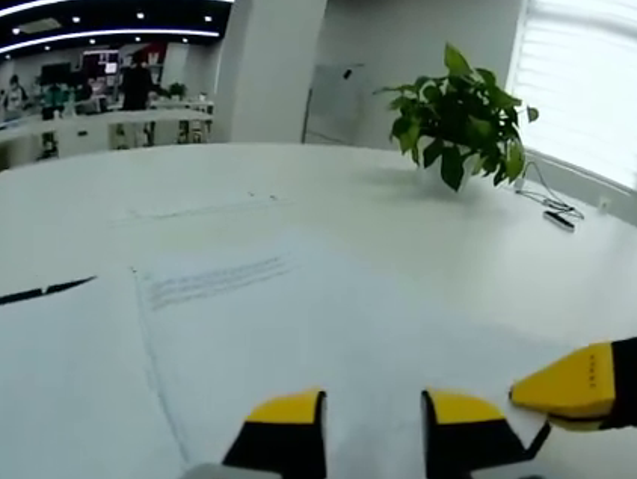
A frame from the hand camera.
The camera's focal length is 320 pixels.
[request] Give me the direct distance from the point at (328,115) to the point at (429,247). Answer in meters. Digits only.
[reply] 3.31
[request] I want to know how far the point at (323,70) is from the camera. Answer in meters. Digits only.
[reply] 3.34
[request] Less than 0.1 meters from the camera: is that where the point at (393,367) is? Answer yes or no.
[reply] no
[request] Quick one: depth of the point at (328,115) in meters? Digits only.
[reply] 3.41
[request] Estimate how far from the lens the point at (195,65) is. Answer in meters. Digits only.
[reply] 5.98
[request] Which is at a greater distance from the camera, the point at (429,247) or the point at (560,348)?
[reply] point at (429,247)
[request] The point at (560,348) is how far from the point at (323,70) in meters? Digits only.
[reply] 3.75
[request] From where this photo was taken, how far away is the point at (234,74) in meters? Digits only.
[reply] 2.44
